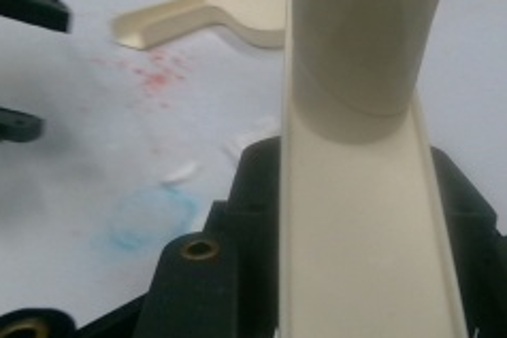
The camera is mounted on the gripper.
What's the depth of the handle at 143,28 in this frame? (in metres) It's 0.368m away.
